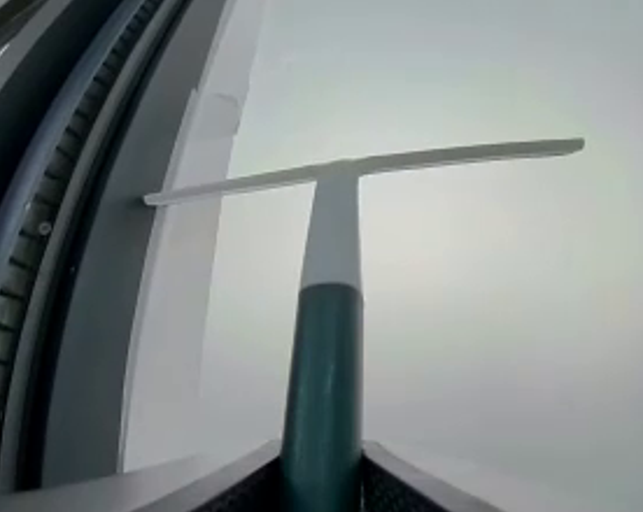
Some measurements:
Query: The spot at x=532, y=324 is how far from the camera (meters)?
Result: Roughly 0.142 meters.
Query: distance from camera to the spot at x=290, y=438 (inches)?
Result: Its depth is about 3.6 inches.
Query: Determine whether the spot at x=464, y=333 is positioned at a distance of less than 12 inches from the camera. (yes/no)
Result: Yes.
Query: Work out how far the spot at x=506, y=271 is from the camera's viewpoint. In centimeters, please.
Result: Somewhere near 15.5 centimeters.
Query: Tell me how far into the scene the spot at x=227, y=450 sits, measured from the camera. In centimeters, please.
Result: 14.8 centimeters or so.
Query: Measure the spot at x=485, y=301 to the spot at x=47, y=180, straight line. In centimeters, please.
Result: Roughly 21.6 centimeters.
